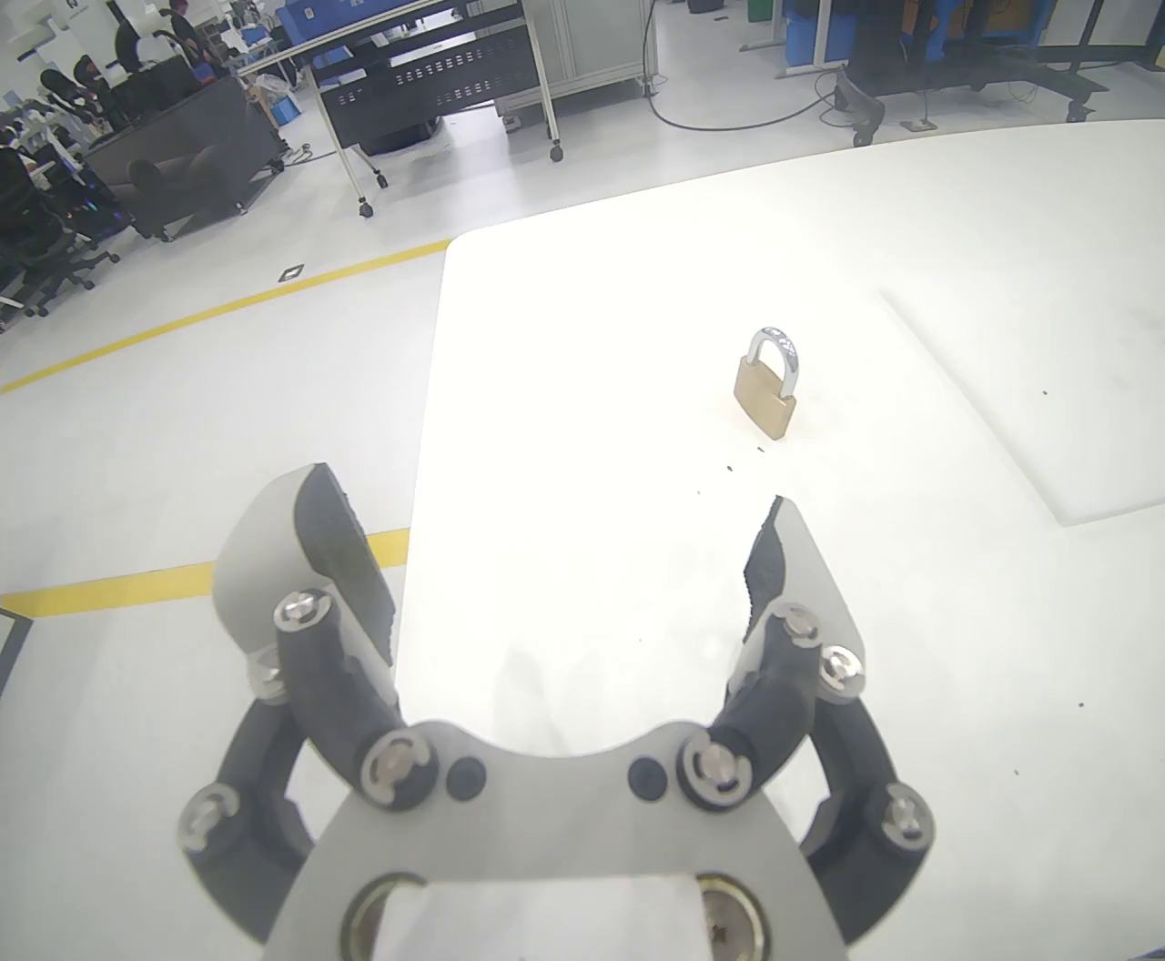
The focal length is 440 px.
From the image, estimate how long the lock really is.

60 millimetres

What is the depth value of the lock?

251 millimetres

